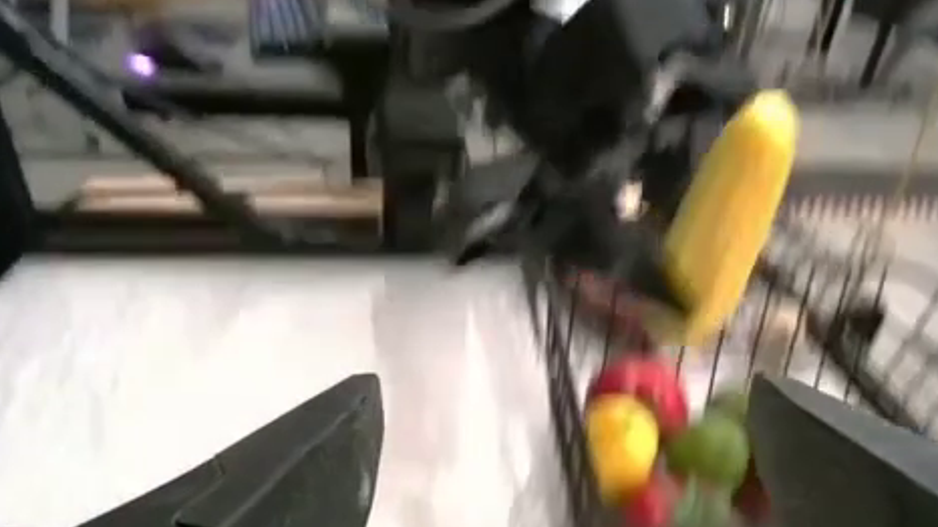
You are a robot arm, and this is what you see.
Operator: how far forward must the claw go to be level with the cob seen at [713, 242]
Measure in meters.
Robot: roughly 0.174 m
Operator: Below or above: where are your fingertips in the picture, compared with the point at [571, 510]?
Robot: above
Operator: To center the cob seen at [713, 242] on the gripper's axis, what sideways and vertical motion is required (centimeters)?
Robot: 7.8 cm to the right and 2.2 cm down
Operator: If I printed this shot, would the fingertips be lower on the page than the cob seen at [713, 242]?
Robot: yes
